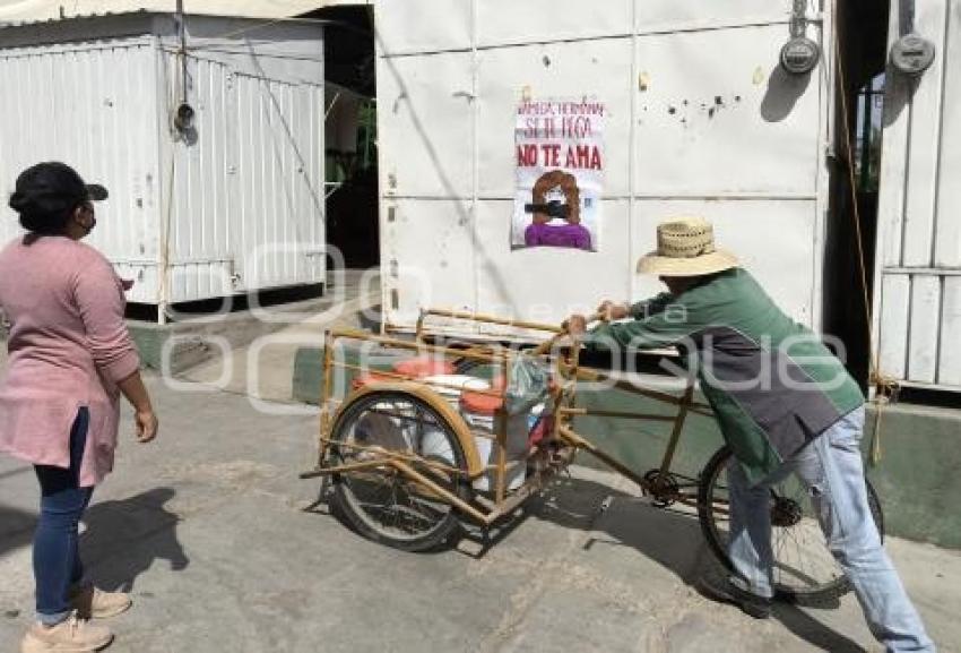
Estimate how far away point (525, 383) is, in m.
4.117
